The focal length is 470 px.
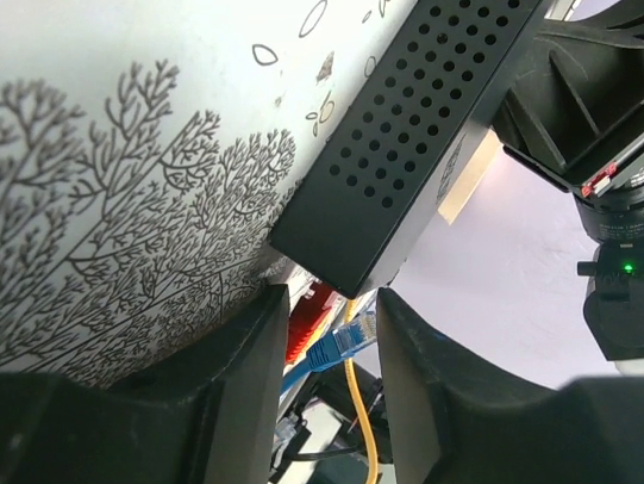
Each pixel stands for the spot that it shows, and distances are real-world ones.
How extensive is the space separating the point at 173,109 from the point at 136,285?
0.101ft

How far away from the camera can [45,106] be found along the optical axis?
4.2 cm

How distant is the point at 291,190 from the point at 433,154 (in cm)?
3.5

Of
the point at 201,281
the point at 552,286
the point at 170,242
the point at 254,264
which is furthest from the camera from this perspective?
the point at 552,286

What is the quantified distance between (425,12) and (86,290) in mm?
97

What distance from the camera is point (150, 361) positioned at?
0.322 ft

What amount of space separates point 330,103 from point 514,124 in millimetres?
147

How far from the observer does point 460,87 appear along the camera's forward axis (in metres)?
0.11

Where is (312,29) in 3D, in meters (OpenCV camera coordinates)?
(-0.002, -0.035, 0.076)

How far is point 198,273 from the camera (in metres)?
0.09

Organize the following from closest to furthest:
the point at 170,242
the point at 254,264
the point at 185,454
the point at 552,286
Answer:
1. the point at 185,454
2. the point at 170,242
3. the point at 254,264
4. the point at 552,286

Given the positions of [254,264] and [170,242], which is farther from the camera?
[254,264]

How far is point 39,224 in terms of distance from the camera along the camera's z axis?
1.97 inches

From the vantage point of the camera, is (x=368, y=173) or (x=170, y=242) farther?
(x=368, y=173)

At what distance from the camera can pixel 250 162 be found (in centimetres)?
8.5

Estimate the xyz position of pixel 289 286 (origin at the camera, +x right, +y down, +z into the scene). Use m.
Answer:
(-0.011, 0.016, 0.169)

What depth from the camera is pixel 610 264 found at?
29.7cm

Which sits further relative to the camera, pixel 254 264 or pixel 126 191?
pixel 254 264

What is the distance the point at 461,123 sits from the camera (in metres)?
0.11

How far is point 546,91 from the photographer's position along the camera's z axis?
20.3cm

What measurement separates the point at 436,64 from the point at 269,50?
0.189 feet

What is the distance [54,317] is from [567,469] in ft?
0.20

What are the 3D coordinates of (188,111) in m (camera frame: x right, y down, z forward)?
(-0.017, -0.017, 0.061)
